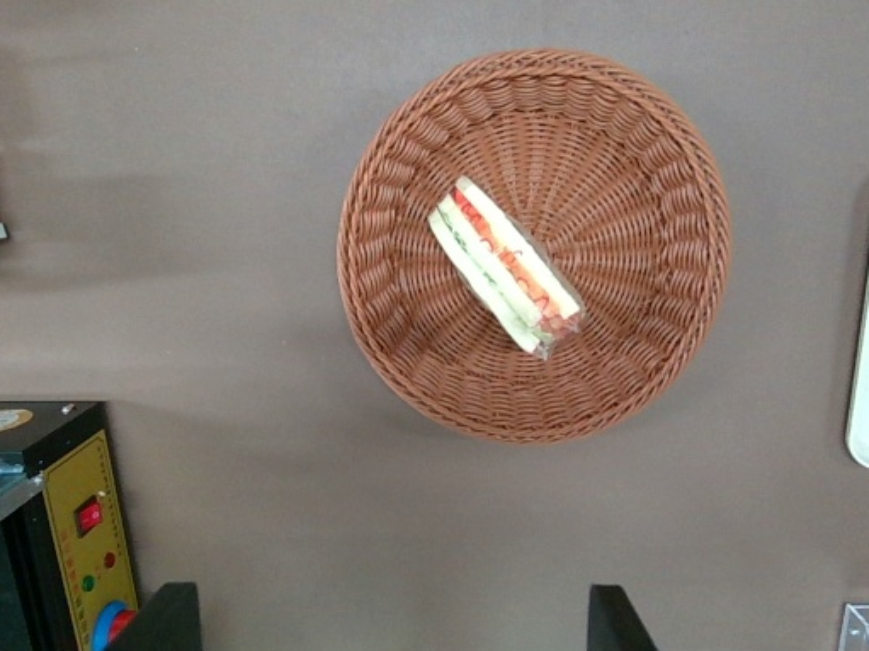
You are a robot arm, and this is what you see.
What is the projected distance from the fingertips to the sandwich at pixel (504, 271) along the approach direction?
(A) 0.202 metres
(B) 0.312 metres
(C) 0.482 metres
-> B
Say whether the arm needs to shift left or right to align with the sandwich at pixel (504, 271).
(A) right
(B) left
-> A
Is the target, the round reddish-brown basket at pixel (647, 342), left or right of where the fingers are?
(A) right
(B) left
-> A
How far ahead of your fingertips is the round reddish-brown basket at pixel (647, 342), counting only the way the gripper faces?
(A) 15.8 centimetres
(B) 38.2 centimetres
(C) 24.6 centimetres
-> B
